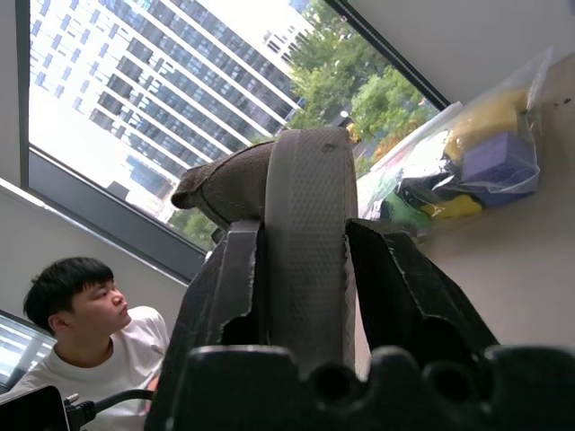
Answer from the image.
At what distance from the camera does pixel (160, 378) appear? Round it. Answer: It's about 7 centimetres away.
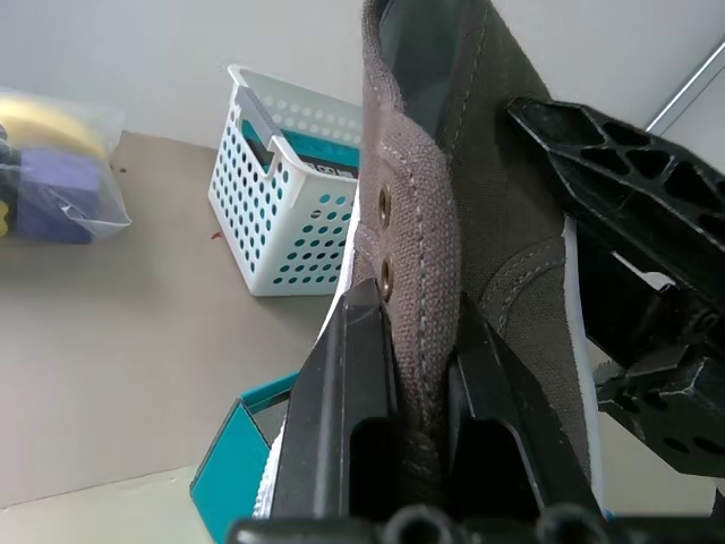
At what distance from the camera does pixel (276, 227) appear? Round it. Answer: It's about 33 centimetres away.
